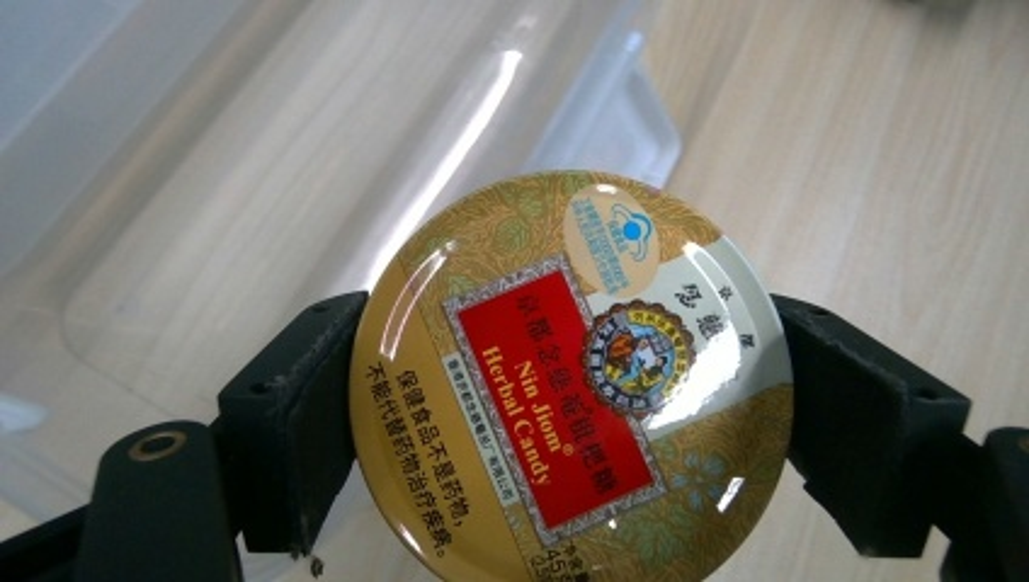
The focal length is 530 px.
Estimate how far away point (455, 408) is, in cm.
7.8
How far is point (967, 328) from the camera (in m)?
0.238
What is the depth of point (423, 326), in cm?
7.9
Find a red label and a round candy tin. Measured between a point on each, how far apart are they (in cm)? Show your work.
Red label: at (573, 440), depth: about 7.7 cm
Round candy tin: at (573, 391), depth: about 7.8 cm
Offset in the image plane: about 0.7 cm
Depth offset = 7.8 - 7.7 = 0.1 cm
Straight-line distance = sqrt(offset in the image plane^2 + depth offset^2) = sqrt(0.7^2 + 0.1^2) = 0.7 cm
